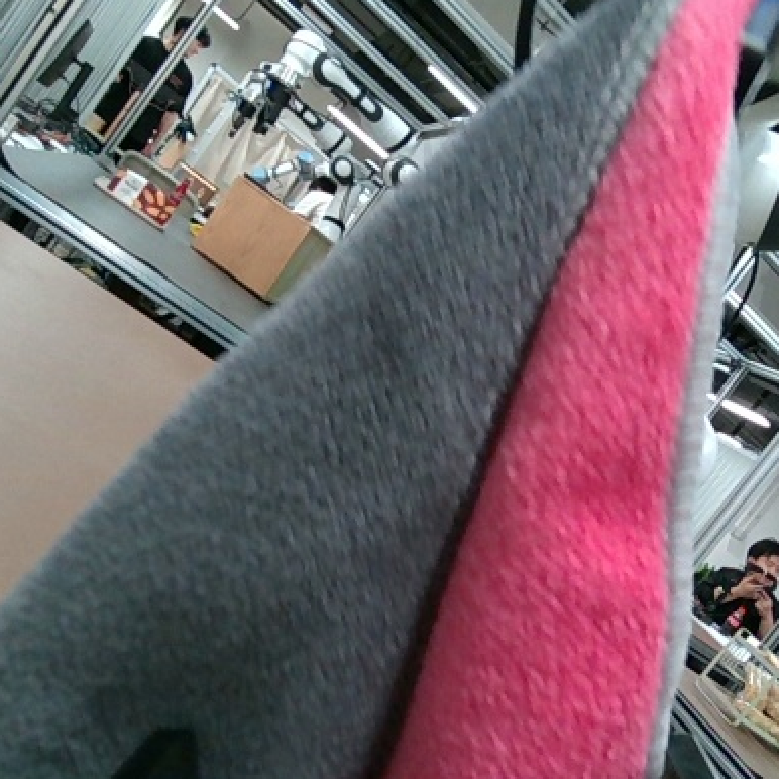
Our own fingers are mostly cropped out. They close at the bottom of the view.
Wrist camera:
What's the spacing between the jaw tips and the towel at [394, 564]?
roughly 53 millimetres

